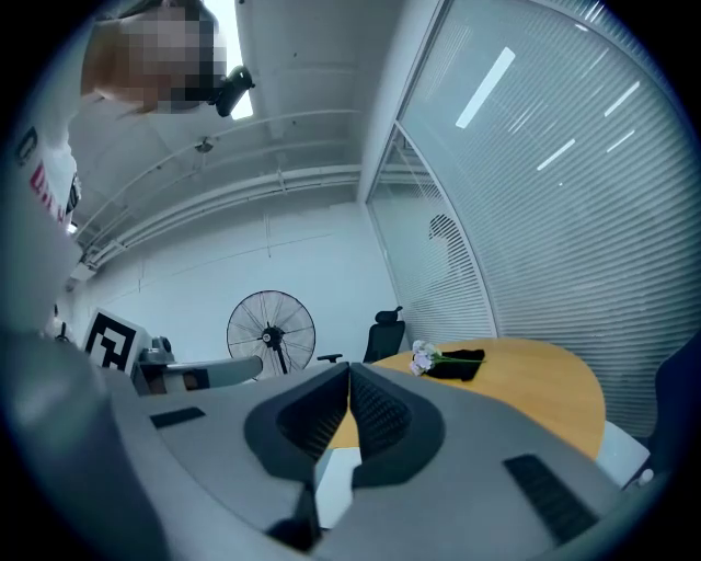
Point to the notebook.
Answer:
(333, 481)

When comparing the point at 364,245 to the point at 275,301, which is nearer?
the point at 275,301

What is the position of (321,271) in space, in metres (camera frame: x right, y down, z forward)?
(-0.389, -0.074, 2.022)

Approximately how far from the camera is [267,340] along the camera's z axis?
1277 millimetres

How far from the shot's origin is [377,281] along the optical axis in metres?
2.051

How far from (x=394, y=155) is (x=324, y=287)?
1.593 meters

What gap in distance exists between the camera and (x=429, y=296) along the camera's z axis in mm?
1254

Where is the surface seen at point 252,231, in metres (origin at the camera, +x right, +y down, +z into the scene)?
(-1.388, -0.629, 2.029)

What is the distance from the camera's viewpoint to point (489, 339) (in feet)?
2.318

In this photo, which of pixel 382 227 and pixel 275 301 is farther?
pixel 382 227

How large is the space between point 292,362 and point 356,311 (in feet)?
3.023

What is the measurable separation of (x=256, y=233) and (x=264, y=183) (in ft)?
2.253

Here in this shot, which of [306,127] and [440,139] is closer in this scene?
[440,139]

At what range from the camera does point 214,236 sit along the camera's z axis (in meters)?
1.914

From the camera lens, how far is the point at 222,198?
5.276 feet

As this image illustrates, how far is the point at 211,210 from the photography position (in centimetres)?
166.1

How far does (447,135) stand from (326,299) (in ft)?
6.117

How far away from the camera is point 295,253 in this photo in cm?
203.9
